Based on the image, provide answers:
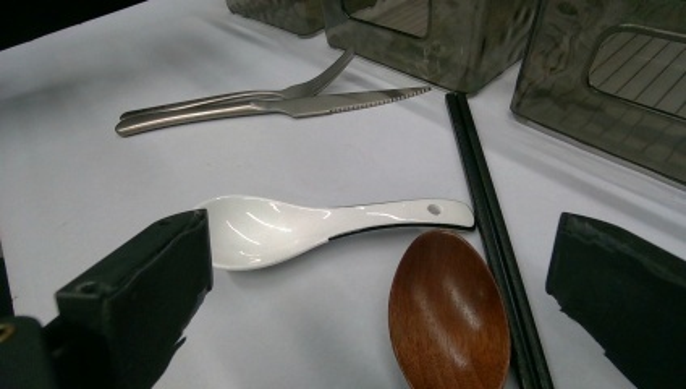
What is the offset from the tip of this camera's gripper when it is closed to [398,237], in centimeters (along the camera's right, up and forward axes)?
(1.8, -1.4, 5.4)

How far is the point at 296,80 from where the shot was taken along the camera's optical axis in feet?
0.918

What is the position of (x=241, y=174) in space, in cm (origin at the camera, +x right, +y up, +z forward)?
(-6.1, 1.2, 21.3)

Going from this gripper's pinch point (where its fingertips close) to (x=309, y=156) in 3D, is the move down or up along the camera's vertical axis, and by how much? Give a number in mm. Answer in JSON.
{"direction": "up", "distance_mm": 30}

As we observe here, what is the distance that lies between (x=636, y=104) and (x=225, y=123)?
23.7 cm

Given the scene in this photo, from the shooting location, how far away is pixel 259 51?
1.074ft

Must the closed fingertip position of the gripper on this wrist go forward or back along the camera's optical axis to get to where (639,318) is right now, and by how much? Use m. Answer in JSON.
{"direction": "back", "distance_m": 0.054}

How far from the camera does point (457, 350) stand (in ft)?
0.404

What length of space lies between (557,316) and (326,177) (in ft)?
0.415

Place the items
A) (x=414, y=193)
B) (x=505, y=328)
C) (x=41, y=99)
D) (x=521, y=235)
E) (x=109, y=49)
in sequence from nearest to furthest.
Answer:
1. (x=505, y=328)
2. (x=521, y=235)
3. (x=414, y=193)
4. (x=41, y=99)
5. (x=109, y=49)

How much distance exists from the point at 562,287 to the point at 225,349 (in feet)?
0.404

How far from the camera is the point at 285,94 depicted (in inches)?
10.35

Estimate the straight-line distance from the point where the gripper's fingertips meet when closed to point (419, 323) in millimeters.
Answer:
49

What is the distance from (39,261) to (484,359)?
0.743ft

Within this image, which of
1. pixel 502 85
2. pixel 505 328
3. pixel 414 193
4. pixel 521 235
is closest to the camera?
pixel 505 328

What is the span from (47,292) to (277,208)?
4.85 inches

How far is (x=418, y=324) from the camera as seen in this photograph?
130 mm

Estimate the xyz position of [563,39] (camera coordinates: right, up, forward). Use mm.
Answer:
(104, 73, 165)

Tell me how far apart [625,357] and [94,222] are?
0.794ft

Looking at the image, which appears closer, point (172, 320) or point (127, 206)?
point (172, 320)

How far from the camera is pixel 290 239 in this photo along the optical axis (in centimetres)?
16.1

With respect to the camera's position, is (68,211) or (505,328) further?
(68,211)

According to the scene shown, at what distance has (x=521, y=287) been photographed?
13.9 centimetres

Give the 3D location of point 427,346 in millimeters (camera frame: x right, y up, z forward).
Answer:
(30, -54, 125)

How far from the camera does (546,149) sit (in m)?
0.191

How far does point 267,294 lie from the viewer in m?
0.157

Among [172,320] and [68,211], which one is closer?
[172,320]
